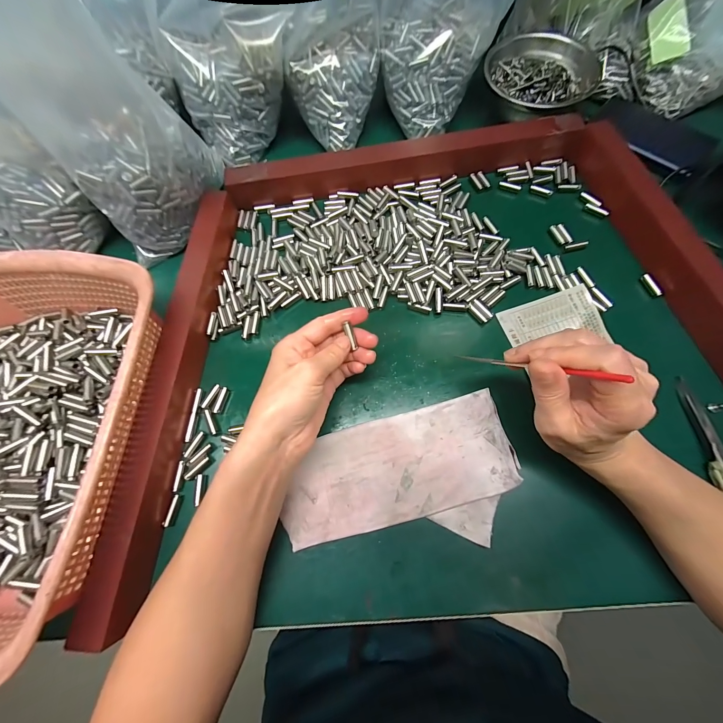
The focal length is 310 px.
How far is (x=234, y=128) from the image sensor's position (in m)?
0.355

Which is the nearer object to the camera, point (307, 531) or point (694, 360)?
point (307, 531)

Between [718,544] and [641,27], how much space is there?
544 millimetres

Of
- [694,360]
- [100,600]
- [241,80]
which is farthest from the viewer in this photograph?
[241,80]

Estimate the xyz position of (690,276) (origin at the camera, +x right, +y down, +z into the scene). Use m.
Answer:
(0.295, -0.076, 0.274)

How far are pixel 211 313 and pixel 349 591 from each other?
27.9 cm

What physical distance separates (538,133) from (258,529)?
18.35 inches

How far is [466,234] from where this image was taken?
0.328 meters

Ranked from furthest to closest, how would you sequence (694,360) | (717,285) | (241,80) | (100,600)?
(241,80) > (694,360) > (717,285) > (100,600)

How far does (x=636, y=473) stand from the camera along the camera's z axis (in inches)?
8.00

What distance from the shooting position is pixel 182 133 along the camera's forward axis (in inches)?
11.47

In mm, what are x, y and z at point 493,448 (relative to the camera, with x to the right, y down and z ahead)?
(113, 74, 261)

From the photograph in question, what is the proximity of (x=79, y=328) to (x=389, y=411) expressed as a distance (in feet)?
1.033

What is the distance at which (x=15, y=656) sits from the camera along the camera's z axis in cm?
16.6

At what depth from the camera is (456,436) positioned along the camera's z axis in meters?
0.269

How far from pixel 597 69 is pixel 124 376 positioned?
58.6 centimetres

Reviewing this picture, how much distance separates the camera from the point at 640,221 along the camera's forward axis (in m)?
0.308

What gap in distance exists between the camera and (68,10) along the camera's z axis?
27.6cm

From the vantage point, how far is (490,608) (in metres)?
0.227

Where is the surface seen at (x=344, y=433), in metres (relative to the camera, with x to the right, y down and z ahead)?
(-0.015, 0.064, 0.272)

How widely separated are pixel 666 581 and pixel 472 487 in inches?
5.76

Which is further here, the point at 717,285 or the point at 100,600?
the point at 717,285

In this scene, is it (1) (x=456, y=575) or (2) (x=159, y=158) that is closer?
(1) (x=456, y=575)
